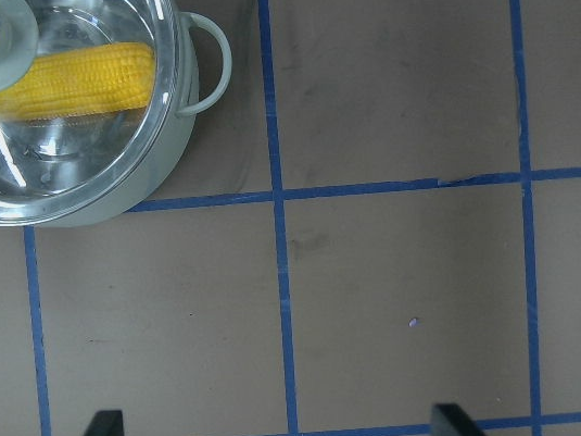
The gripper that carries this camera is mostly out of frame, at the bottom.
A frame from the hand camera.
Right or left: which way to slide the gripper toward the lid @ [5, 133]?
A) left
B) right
A
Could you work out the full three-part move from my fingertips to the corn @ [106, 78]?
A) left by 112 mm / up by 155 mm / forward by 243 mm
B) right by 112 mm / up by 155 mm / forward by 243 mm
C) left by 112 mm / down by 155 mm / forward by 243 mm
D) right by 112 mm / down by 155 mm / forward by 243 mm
A
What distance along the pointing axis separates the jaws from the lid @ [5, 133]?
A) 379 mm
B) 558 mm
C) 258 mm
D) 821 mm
C
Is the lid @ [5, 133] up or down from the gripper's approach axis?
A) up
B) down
A
